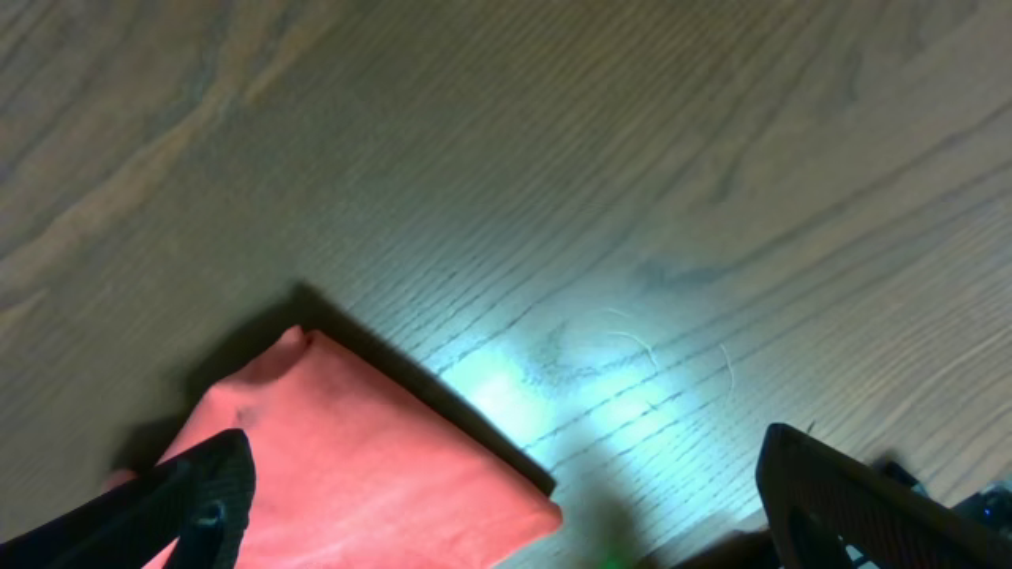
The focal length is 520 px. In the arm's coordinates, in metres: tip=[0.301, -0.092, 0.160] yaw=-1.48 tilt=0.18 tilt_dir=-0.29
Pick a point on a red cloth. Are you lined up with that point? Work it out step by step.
Red cloth: at (388, 495)
Where the gripper would land: (480, 263)
Error right in the image ≈ -0.051 m
Error up in the image ≈ -0.122 m
Image right, in the arm's axes = (cos(yaw), sin(yaw)) = (cos(-1.48), sin(-1.48)) = (0.091, -0.996)
Image up, in the arm's axes = (-sin(yaw), cos(yaw)) = (0.996, 0.091)
Move = error right · image right + error up · image up = -0.051 · (0.091, -0.996) + (-0.122) · (0.996, 0.091) = (-0.126, 0.040) m
Goal = tip + move = (0.301, -0.092) + (-0.126, 0.040) = (0.175, -0.052) m
Distance to move = √((-0.126)² + 0.040²) = 0.132 m
Lined up (within 0.02 m)? 0.132 ≥ 0.02, so no
